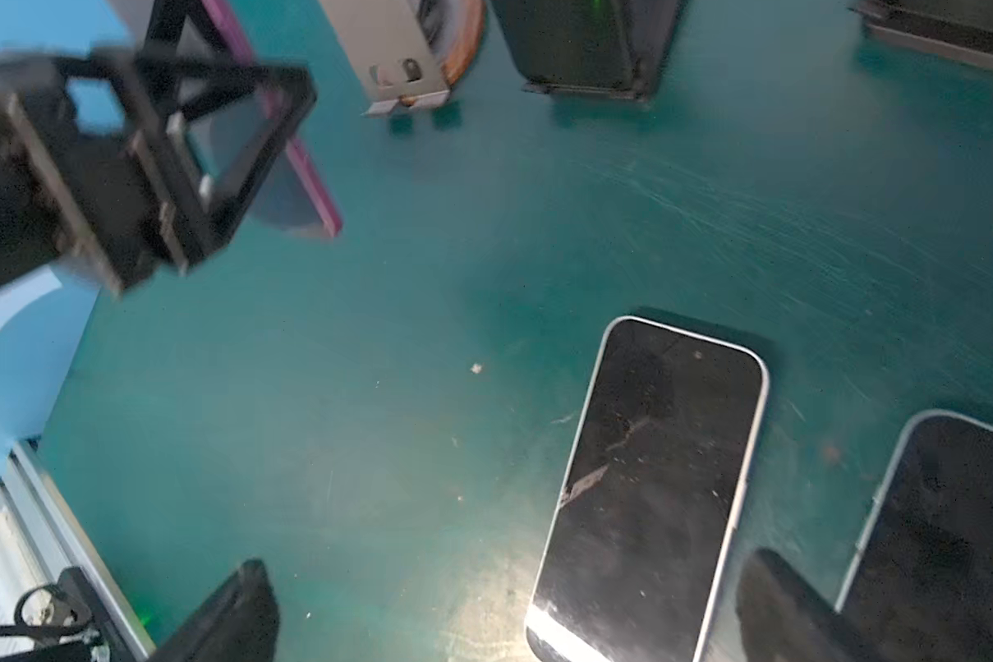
Prompt: fingertips to the phone at column 674, row 403 under 30 cm? (yes/no)
Response: yes

